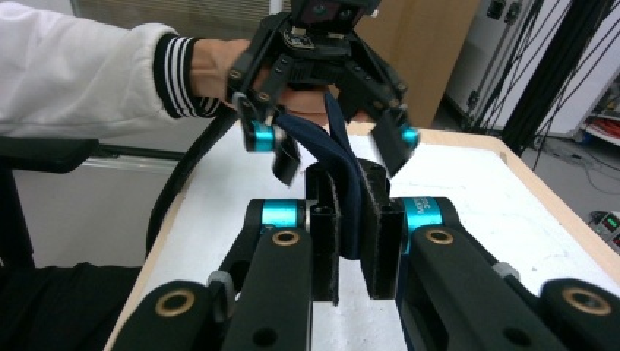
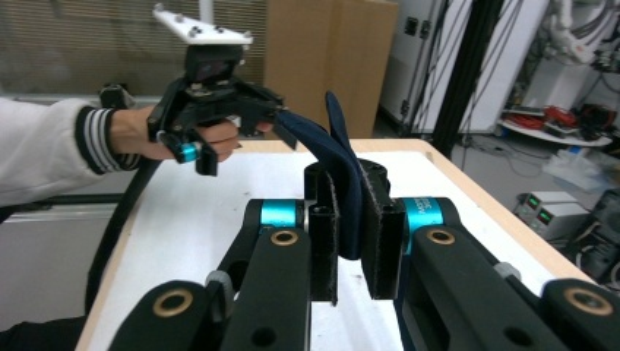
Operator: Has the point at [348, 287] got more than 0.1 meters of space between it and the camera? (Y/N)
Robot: Y
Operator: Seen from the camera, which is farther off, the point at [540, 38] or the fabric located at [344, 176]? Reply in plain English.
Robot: The point at [540, 38], it's more distant.
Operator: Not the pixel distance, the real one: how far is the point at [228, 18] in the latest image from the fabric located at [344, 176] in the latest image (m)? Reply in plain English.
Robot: Best guess: 2.498 meters.
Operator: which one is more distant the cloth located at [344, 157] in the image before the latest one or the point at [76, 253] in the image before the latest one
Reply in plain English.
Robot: The point at [76, 253] in the image before the latest one, by depth.
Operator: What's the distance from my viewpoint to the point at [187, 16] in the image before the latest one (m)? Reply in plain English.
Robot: 2.150 meters, roughly.
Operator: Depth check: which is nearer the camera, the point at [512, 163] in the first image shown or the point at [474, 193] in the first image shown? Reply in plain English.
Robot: That would be the point at [474, 193] in the first image shown.
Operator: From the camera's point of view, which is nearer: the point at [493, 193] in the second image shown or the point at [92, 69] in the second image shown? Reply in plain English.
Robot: The point at [493, 193] in the second image shown is closer.
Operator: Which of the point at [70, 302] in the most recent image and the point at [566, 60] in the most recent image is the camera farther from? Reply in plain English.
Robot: The point at [566, 60] in the most recent image.
